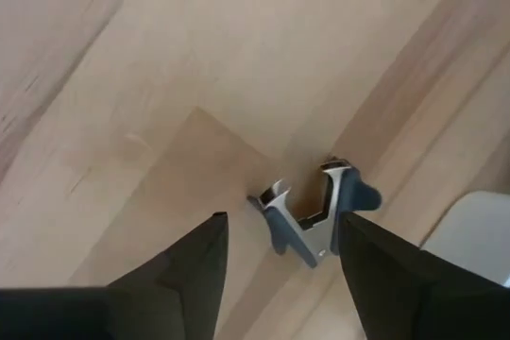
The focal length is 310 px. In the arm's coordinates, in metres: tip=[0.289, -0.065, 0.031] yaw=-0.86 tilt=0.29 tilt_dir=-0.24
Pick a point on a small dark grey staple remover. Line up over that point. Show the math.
Small dark grey staple remover: at (312, 220)
Spot straight below the gripper: (261, 197)
Error right in the picture ≈ 0.025 m
Error up in the picture ≈ -0.012 m
Picture right, in the arm's axes = (cos(yaw), sin(yaw)) = (cos(-0.86), sin(-0.86)) = (0.652, -0.758)
Picture up, in the arm's axes = (-sin(yaw), cos(yaw)) = (0.758, 0.652)
Move = error right · picture right + error up · picture up = 0.025 · (0.652, -0.758) + (-0.012) · (0.758, 0.652) = (0.007, -0.027) m
Goal = tip + move = (0.289, -0.065) + (0.007, -0.027) = (0.296, -0.092) m
Distance to move = √(0.007² + (-0.027)²) = 0.028 m
Lined up to begin with (within 0.02 m)? 0.028 ≥ 0.02, so no
